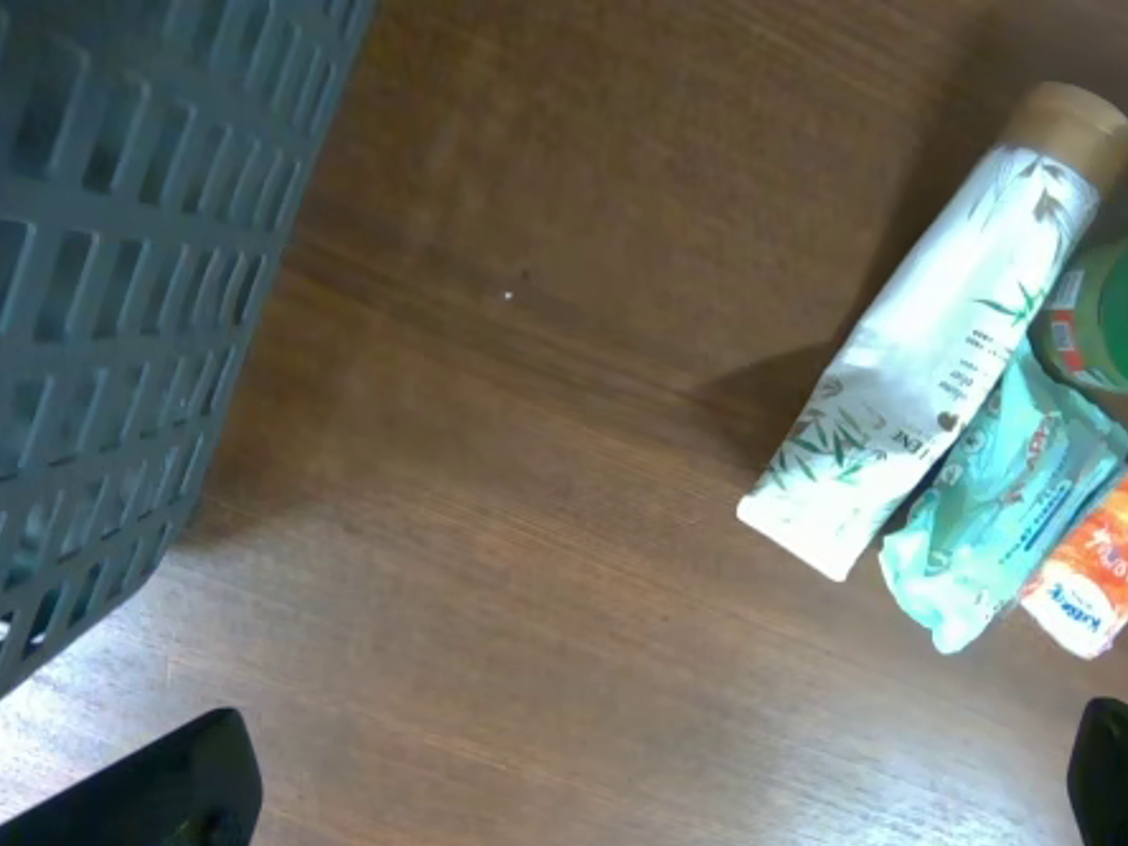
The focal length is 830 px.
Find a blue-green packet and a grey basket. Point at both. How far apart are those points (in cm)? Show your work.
Blue-green packet: at (1037, 456), depth: about 32.9 cm
Grey basket: at (90, 130), depth: about 17.2 cm
Gap in the image plane: about 27.7 cm
Depth gap = 32.9 - 17.2 = 15.7 cm
Straight-line distance = sqrt(gap in the image plane^2 + depth gap^2) = sqrt(27.7^2 + 15.7^2) = 31.8 cm
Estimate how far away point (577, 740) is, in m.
0.39
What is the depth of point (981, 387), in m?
0.32
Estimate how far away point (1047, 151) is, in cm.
30.8
